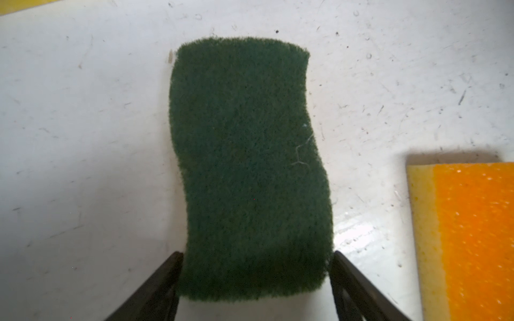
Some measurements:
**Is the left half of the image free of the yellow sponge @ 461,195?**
yes

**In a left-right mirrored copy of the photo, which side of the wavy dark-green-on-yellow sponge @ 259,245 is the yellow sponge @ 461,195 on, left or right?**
left

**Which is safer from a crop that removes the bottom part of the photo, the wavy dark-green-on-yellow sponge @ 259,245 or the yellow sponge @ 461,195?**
the yellow sponge

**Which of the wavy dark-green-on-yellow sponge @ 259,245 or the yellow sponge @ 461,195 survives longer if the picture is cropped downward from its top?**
the wavy dark-green-on-yellow sponge

